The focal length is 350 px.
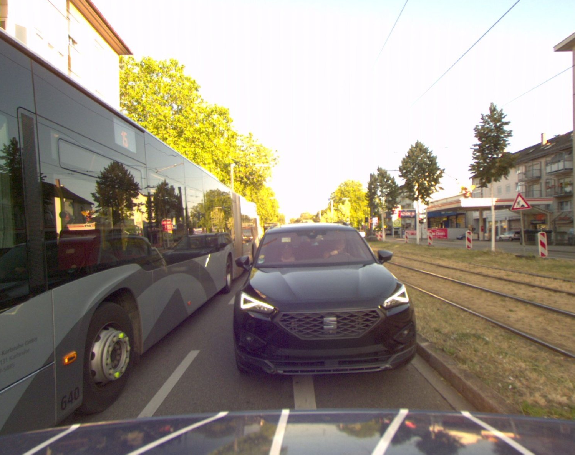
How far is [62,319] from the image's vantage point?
96.4 inches

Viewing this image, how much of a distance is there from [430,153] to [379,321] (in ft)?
89.6

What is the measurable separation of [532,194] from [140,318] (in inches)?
2411

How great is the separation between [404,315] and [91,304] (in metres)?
2.79

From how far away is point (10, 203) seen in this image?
6.87 feet

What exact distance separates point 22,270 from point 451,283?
10207mm

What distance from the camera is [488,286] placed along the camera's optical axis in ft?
31.8

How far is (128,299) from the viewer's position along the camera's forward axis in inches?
138

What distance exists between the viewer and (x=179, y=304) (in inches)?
192

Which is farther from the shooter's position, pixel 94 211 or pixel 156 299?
pixel 94 211

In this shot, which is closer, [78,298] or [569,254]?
[78,298]

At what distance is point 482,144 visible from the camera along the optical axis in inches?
686

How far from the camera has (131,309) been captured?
3.53 m

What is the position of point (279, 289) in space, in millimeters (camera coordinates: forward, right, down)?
(3725, -86, 660)

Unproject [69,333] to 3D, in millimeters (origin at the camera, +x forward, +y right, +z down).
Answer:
(2555, -1609, 785)

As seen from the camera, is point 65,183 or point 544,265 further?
point 544,265

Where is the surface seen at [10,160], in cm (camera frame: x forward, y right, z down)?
(207, -163, -39)

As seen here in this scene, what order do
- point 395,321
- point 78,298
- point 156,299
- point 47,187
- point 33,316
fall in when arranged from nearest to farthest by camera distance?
1. point 33,316
2. point 47,187
3. point 78,298
4. point 395,321
5. point 156,299

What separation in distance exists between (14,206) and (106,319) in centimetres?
176

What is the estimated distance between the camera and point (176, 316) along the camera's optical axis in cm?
486

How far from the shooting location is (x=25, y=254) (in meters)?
2.15

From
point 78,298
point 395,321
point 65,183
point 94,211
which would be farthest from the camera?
point 94,211

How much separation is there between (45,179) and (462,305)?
7565 mm
